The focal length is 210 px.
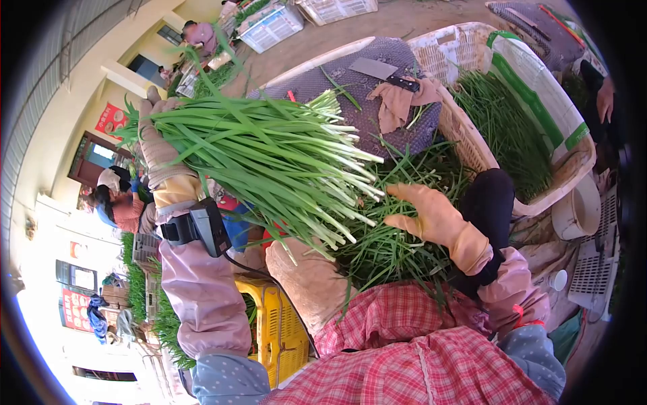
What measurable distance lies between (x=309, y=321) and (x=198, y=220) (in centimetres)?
35.9

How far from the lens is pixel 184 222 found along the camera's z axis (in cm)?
21.1

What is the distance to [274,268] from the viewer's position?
456mm

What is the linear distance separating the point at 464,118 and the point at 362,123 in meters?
0.274

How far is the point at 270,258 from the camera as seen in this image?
47.0cm

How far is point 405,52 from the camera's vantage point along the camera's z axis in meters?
0.510

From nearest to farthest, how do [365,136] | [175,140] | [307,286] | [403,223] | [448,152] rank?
[175,140] < [403,223] < [307,286] < [365,136] < [448,152]

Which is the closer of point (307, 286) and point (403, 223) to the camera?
point (403, 223)

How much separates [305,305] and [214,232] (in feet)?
1.001

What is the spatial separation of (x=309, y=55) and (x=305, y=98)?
1148 mm

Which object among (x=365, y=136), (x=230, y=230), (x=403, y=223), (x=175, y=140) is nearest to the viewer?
(x=175, y=140)

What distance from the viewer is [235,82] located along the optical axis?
6.165 ft

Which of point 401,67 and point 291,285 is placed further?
point 401,67

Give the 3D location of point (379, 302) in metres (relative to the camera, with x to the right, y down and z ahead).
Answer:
(0.115, 0.191, 0.333)

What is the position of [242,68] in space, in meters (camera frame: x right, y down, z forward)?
(-0.863, -1.489, 1.946)

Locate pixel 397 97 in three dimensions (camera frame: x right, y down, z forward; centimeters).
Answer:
(20.6, -25.7, 45.8)

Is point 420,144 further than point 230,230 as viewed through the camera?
No

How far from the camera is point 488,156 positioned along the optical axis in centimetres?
34.1

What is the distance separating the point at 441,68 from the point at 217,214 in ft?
3.088

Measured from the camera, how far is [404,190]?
0.331 m

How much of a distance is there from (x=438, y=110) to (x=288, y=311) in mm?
775

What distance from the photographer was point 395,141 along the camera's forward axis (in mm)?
454

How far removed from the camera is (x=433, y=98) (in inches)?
16.81
